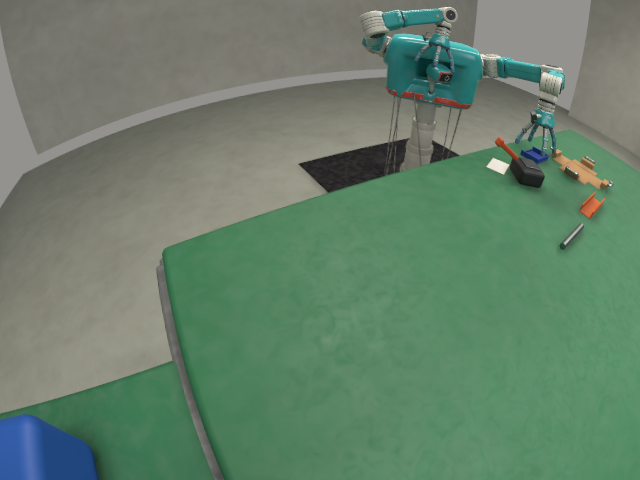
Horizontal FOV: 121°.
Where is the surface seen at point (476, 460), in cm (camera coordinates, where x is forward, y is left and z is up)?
(31.0, -22.4, -31.5)

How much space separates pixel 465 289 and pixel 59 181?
14.702ft

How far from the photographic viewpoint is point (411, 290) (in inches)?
21.86

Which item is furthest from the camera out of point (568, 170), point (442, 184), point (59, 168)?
point (59, 168)

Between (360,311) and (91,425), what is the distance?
561 mm

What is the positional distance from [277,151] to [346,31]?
4849mm

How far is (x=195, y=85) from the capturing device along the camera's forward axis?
5.050 meters

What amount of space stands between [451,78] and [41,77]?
643.1cm

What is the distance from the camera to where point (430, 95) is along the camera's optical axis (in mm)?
1207

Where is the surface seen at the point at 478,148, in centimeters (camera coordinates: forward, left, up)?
(308.3, -184.7, 106.6)

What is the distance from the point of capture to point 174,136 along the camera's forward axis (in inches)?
138.37

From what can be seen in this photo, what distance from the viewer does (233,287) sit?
56.9cm

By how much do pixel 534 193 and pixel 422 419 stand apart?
0.833 m

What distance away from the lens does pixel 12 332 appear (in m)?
1.268

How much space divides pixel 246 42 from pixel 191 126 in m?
2.652

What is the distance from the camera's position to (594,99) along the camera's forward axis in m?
4.368

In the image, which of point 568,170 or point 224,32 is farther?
point 224,32

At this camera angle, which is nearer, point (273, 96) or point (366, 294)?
point (366, 294)

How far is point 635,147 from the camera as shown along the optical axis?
3.821 meters

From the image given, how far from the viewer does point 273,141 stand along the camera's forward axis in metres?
3.152

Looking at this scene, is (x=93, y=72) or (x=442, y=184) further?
(x=93, y=72)

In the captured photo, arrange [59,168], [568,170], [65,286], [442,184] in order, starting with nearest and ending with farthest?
[442,184], [568,170], [65,286], [59,168]

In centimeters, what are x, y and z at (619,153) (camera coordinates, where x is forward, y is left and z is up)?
(369.8, -592.9, 171.2)
